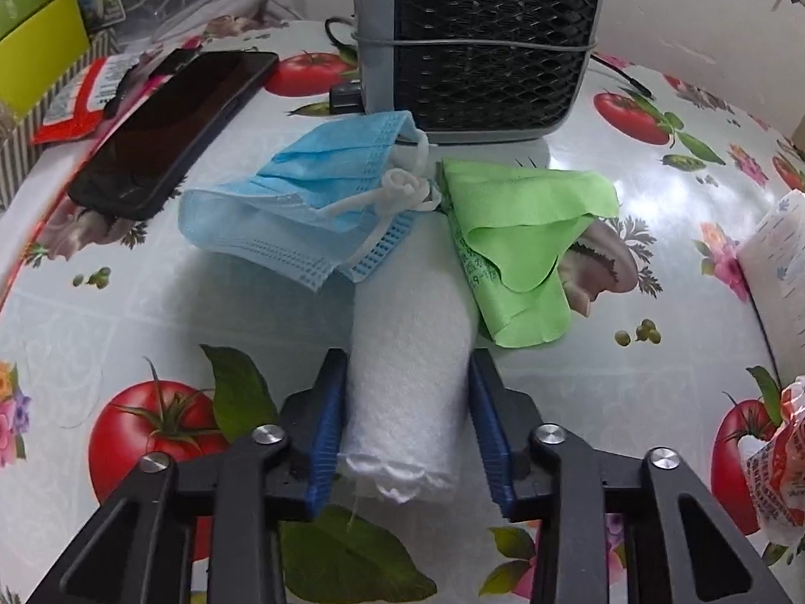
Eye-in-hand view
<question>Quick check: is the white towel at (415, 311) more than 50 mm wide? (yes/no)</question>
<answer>No</answer>
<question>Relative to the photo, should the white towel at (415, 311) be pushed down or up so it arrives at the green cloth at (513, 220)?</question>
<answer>Up</answer>
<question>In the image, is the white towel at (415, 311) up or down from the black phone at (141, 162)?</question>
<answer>Down</answer>
